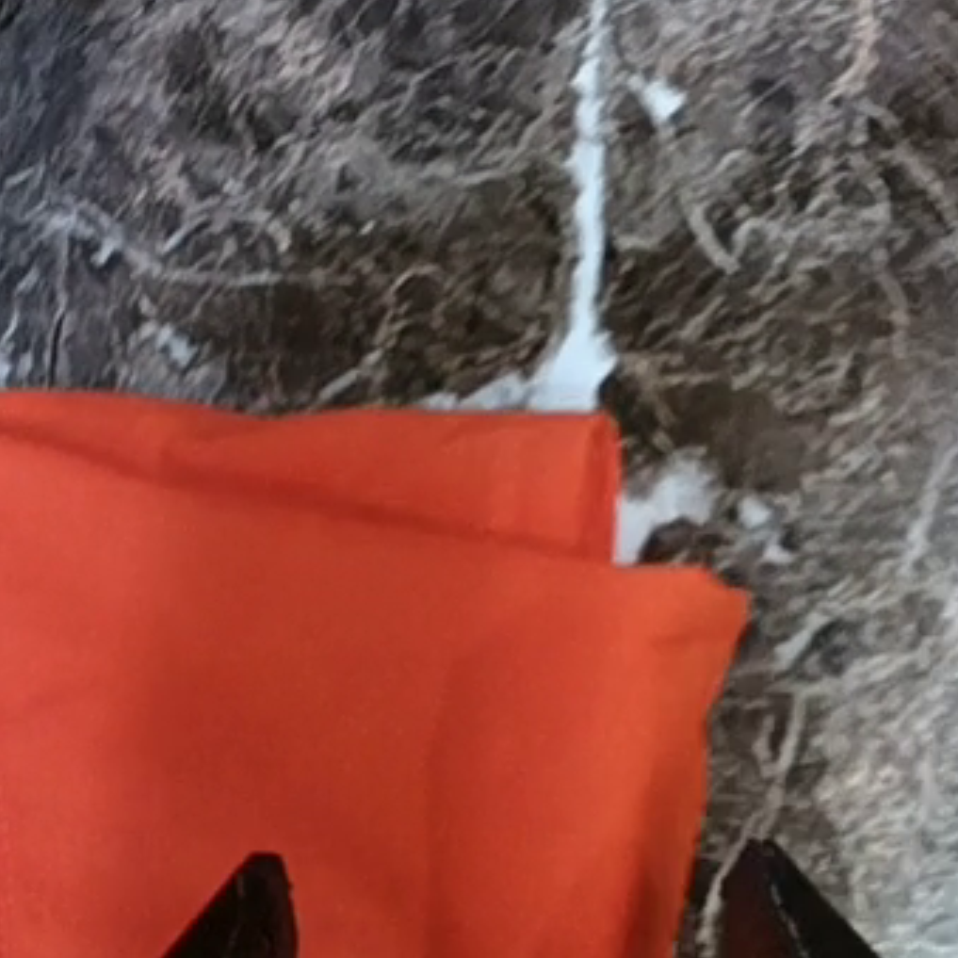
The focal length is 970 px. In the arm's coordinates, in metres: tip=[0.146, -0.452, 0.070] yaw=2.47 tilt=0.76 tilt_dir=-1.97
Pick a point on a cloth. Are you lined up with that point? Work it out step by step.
Cloth: at (97, 645)
Spot straight below the gripper: (560, 851)
Error right in the picture ~ -0.077 m
Error up in the picture ~ 0.027 m
Picture right, in the arm's axes = (cos(yaw), sin(yaw)) = (cos(2.47), sin(2.47)) = (-0.783, 0.622)
Picture up, in the arm's axes = (-sin(yaw), cos(yaw)) = (-0.622, -0.783)
Move = error right * picture right + error up * picture up = -0.077 * (-0.783, 0.622) + 0.027 * (-0.622, -0.783) = (0.043, -0.069) m
Target = tip + move = (0.146, -0.452) + (0.043, -0.069) = (0.189, -0.521) m
Distance to move = sqrt(0.043**2 + (-0.069)**2) = 0.081 m
Lined up (within 0.02 m)? 0.081 >= 0.02, so no
